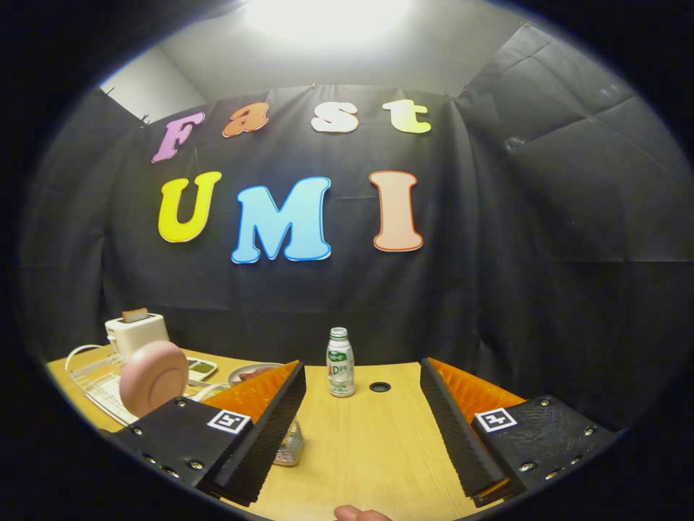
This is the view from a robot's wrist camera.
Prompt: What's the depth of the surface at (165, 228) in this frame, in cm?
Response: approx. 73.6 centimeters

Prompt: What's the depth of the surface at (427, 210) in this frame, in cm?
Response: approx. 74.6 centimeters

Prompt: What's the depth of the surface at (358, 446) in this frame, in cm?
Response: approx. 27.8 centimeters

